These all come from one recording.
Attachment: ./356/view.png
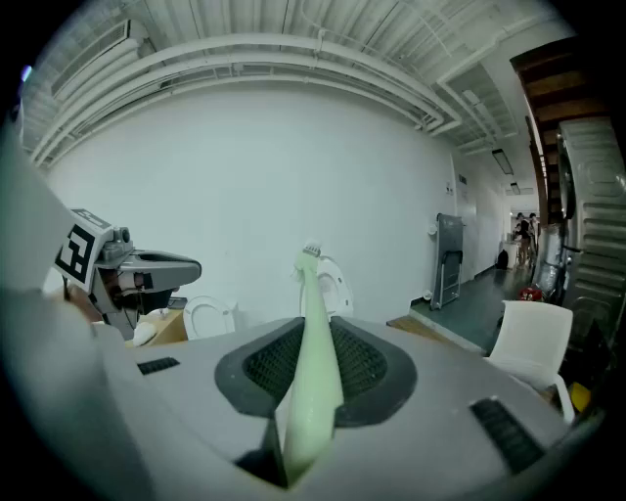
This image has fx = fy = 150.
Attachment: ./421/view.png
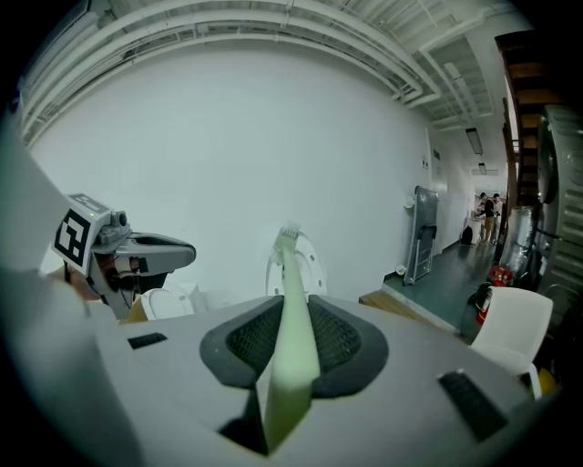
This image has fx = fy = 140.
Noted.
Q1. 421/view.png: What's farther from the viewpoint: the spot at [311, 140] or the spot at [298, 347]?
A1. The spot at [311, 140]

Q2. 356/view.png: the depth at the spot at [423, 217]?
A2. Approx. 4.9 feet

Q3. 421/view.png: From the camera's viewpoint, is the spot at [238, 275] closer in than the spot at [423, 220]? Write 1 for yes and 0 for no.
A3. 1

